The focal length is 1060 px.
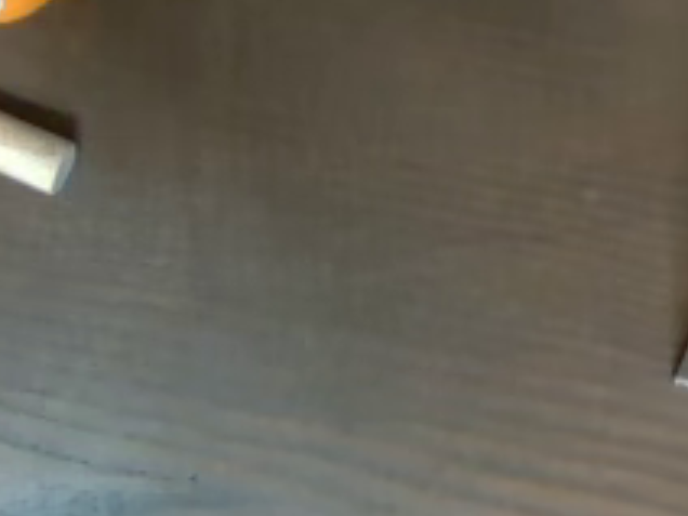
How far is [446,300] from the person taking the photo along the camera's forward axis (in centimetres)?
30.6

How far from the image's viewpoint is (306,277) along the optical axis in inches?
11.78

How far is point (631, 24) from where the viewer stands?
31.3cm

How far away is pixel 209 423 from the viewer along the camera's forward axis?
295 mm

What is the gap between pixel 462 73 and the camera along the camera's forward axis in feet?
1.003

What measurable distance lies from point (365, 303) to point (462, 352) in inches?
1.24

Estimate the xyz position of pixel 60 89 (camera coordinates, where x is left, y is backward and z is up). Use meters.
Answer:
(0.079, -0.287, 0.046)

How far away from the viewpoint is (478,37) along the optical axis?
1.005 ft

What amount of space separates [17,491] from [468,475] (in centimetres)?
12.9

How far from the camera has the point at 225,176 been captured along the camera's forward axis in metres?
0.295

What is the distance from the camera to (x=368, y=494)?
0.994ft

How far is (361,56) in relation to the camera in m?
0.301

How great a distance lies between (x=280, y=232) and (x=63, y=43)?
7.9 cm

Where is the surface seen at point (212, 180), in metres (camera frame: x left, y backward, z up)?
(0.037, -0.294, 0.021)

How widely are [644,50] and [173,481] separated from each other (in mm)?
180

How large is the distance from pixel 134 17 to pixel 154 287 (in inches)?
2.93

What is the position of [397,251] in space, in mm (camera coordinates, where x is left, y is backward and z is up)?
(-14, -303, 1)

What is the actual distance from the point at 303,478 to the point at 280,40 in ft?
0.405
